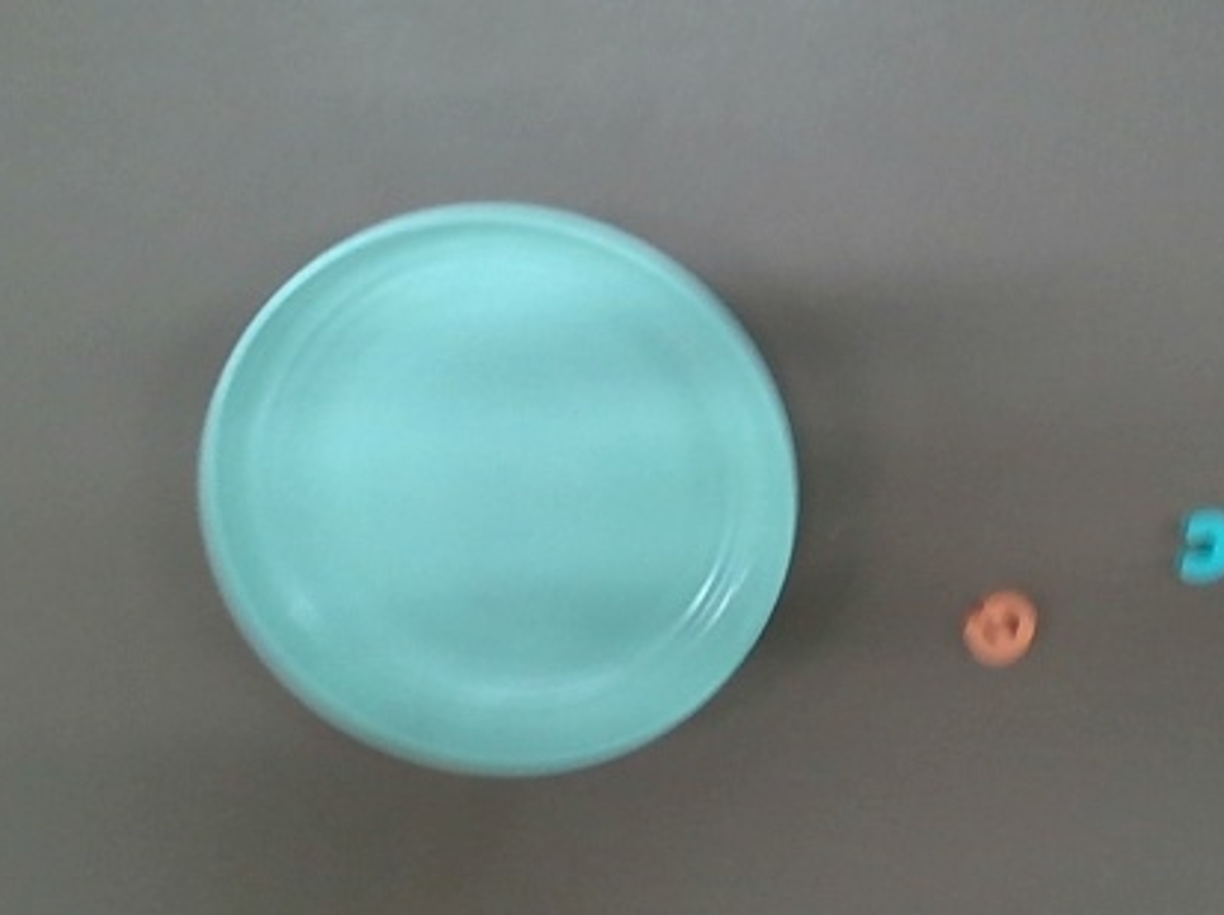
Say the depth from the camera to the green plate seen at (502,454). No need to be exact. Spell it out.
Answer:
three hundred ninety-eight millimetres
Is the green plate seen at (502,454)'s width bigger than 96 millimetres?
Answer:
yes
